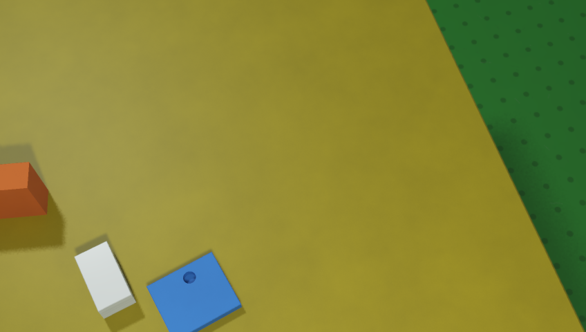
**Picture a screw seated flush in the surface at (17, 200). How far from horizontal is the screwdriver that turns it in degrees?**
0

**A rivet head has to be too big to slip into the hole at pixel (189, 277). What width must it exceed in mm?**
11

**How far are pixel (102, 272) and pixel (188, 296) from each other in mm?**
72

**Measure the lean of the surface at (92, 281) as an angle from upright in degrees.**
90

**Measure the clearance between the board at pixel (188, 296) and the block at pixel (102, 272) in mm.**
13

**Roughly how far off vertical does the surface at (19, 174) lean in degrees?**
90

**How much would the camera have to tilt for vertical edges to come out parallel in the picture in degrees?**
62

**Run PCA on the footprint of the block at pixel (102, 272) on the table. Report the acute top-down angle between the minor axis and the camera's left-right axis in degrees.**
28

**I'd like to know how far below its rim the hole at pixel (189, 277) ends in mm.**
7

